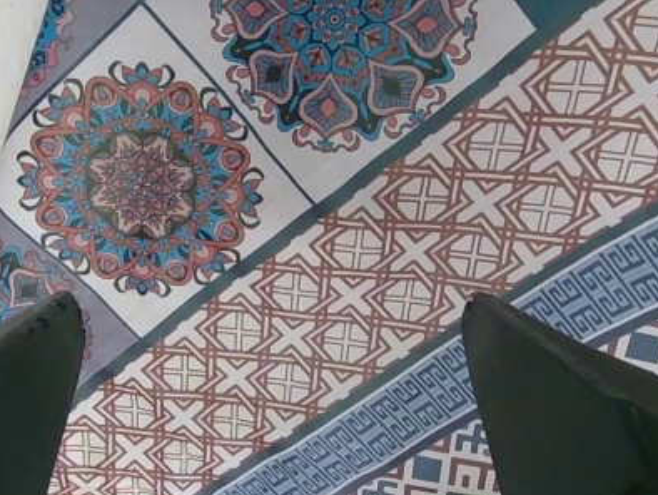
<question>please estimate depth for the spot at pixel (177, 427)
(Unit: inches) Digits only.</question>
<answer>13.8</answer>
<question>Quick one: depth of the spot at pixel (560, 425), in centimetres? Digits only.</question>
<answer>10.6</answer>
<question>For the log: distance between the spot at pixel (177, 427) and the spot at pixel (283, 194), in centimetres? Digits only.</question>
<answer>14.6</answer>
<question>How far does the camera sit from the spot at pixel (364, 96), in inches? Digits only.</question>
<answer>10.9</answer>
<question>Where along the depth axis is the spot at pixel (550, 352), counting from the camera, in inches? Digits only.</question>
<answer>4.3</answer>
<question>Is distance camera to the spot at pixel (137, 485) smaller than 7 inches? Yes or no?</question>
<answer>no</answer>
